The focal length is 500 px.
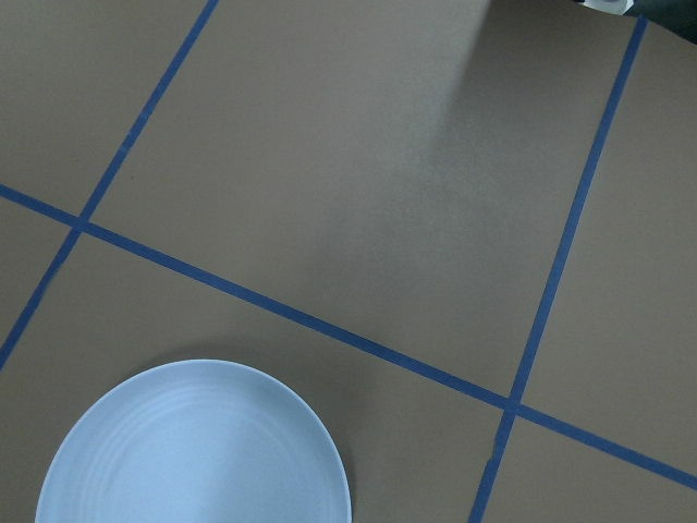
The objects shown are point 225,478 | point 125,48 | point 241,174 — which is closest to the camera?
point 225,478

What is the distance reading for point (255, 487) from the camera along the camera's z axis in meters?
0.396

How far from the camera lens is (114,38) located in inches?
19.42

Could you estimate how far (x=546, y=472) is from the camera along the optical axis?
40.5 centimetres

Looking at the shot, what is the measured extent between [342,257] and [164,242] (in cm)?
15.7

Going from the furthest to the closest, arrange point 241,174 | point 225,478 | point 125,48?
point 125,48, point 241,174, point 225,478

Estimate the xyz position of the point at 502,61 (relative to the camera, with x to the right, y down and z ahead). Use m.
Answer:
(0.150, -0.195, 0.495)

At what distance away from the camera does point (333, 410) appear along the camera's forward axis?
0.415 metres

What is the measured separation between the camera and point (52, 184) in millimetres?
456

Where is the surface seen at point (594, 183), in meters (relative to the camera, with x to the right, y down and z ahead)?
(0.226, -0.071, 0.466)

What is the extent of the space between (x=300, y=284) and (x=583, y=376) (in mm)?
252

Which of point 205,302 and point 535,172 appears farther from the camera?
point 535,172

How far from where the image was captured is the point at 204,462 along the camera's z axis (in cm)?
39.9

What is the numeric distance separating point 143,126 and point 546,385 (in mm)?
427

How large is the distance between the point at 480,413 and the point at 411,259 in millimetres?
141

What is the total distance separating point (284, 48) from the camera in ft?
1.621

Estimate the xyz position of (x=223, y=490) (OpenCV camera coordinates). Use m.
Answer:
(-0.099, 0.182, 0.395)

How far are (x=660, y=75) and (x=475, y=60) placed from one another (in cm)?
18.4

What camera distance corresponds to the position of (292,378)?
0.421 meters

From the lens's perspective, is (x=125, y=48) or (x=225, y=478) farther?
(x=125, y=48)

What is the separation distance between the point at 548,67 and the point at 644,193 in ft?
0.500

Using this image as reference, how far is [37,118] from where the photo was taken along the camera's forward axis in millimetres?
471

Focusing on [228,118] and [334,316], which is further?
[228,118]
